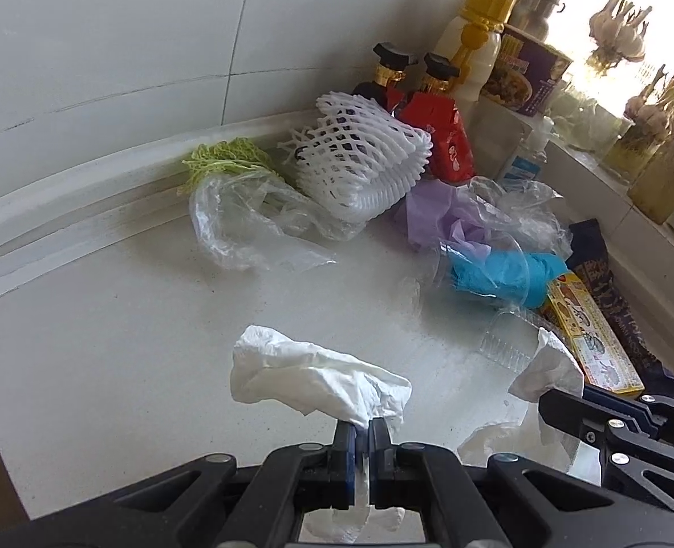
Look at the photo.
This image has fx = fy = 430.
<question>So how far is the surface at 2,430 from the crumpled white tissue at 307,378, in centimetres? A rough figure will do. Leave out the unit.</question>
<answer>18</answer>
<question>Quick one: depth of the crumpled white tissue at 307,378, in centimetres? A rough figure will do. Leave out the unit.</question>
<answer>13</answer>
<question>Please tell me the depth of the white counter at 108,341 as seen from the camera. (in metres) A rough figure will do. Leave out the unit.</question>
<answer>0.22</answer>
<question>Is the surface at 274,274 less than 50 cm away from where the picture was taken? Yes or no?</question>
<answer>yes</answer>
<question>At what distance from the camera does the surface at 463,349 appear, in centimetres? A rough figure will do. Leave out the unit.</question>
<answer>28</answer>
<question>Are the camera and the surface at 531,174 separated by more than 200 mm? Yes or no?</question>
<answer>yes</answer>
